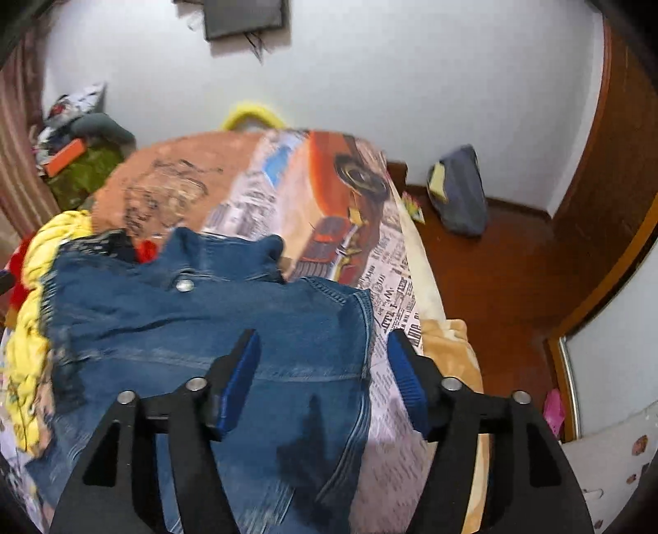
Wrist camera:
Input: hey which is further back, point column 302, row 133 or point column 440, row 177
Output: Point column 440, row 177.
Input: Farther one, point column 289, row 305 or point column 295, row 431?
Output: Point column 289, row 305.
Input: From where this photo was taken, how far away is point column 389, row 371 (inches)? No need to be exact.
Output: 10 inches.
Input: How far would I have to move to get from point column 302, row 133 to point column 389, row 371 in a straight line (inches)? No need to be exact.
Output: 23 inches.
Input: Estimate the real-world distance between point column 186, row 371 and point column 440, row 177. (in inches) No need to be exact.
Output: 53 inches.
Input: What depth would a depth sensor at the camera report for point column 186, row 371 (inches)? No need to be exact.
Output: 9 inches.
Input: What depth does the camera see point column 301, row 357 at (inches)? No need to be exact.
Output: 9 inches.
